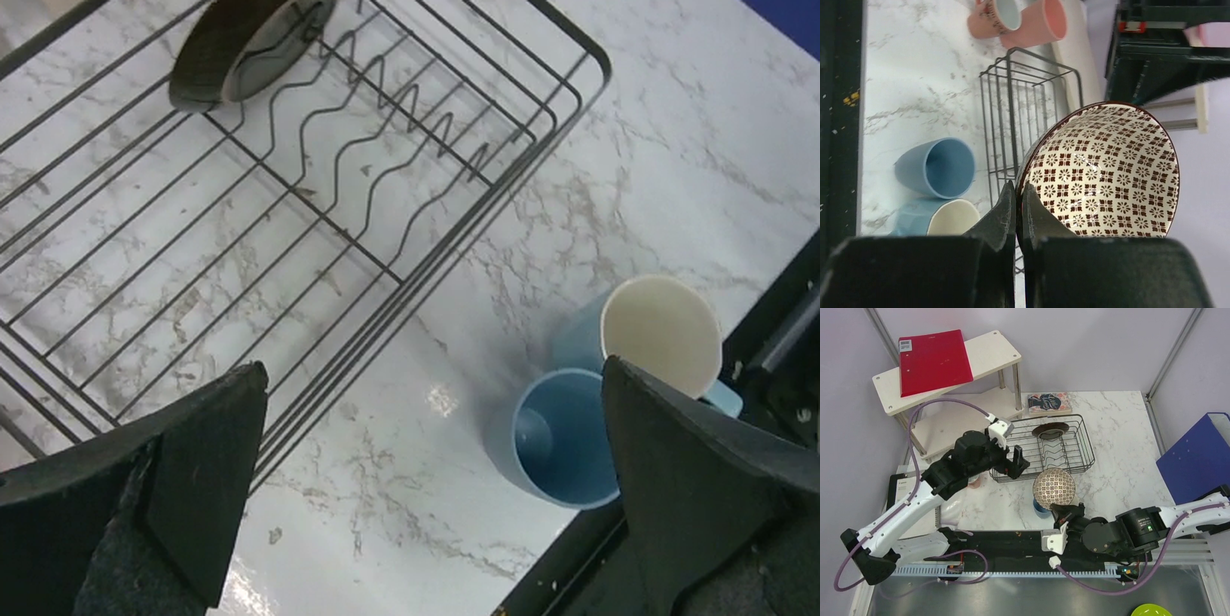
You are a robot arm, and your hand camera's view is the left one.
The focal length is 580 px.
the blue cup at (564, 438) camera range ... 404 mm.
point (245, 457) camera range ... 133 mm.
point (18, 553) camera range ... 64 mm.
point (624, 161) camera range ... 503 mm.
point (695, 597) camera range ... 92 mm.
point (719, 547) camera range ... 84 mm.
